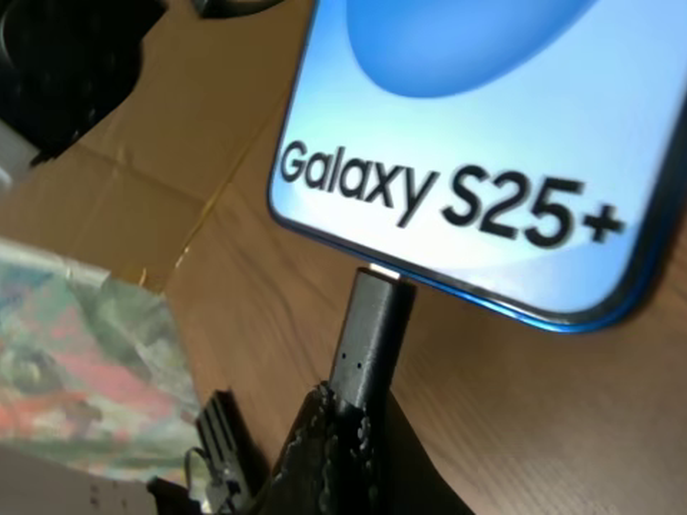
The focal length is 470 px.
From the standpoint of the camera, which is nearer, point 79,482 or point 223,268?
point 79,482

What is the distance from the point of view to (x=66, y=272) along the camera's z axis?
818 millimetres

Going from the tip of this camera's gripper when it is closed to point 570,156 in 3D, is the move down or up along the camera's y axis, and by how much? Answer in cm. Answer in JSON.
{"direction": "up", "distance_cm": 4.8}

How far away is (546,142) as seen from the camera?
6.4 centimetres

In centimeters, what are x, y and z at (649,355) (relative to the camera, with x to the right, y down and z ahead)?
(20.6, 6.6, 31.5)

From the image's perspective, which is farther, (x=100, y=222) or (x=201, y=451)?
(x=100, y=222)

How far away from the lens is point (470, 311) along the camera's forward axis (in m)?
0.42

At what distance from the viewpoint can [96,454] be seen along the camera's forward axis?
1060 mm

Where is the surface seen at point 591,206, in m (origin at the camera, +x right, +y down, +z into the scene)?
(0.031, -0.006, 0.059)

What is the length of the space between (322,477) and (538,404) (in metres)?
0.34

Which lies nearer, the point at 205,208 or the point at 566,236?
the point at 566,236

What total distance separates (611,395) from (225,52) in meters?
0.71

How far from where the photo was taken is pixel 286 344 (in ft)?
1.92

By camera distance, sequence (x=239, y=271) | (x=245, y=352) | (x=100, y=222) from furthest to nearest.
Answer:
(x=100, y=222), (x=239, y=271), (x=245, y=352)

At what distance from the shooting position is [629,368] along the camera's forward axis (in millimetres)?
320

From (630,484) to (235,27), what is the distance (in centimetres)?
76.7

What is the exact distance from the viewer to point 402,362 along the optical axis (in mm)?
452

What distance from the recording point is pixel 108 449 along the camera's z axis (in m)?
1.07

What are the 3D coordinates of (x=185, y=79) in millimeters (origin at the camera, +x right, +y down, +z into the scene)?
(-255, -287, 740)

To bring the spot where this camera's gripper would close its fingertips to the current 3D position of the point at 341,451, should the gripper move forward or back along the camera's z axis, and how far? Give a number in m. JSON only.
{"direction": "back", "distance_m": 0.027}

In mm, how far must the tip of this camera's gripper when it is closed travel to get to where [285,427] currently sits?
476

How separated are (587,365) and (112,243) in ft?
2.55

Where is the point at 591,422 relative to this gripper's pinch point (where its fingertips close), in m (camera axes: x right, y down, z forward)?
(0.175, 0.081, 0.229)

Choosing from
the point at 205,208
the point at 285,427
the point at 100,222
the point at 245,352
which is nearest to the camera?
the point at 285,427

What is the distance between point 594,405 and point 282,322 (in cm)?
38.1

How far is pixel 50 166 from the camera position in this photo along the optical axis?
71.7cm

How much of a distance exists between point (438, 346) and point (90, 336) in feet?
2.51
